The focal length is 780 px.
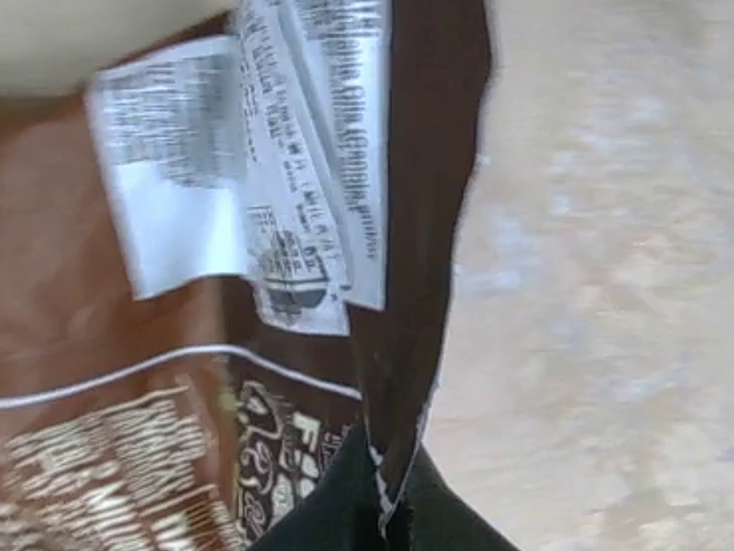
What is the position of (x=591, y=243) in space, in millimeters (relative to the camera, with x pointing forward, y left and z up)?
(272, -78, 11)

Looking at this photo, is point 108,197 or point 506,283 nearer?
point 108,197

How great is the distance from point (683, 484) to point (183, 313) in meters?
0.214

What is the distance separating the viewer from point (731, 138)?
26.3 centimetres

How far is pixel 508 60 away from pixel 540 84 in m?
0.013

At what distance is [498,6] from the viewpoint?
24.2cm

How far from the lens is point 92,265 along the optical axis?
0.237 m

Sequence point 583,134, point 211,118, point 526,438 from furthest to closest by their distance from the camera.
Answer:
1. point 526,438
2. point 583,134
3. point 211,118

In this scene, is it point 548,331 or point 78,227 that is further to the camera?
point 548,331

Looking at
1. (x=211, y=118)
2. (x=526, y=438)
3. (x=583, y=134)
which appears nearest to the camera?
(x=211, y=118)

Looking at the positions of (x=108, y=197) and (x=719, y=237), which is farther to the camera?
(x=719, y=237)

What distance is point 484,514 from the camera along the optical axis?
308 mm

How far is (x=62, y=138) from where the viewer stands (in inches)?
9.02

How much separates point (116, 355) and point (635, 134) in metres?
0.182

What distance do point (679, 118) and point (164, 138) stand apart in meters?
0.164

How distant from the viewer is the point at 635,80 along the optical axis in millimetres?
253

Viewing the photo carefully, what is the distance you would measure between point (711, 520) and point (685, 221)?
0.451ft

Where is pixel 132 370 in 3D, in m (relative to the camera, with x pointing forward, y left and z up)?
(0.245, 0.074, -0.030)

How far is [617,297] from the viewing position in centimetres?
28.0

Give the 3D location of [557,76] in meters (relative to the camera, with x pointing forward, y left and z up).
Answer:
(0.251, -0.060, 0.062)

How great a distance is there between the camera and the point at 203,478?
0.829ft

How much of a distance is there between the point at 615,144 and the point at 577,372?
8.5cm

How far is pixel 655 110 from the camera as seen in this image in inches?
10.14
